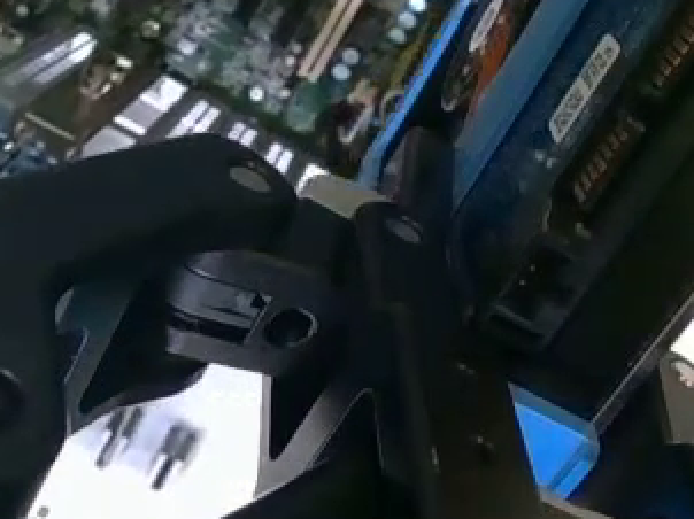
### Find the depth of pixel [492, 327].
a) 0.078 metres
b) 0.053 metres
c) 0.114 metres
c

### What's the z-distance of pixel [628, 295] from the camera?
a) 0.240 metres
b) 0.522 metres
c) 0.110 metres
c

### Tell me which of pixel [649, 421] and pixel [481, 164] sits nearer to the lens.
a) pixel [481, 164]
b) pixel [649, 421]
b

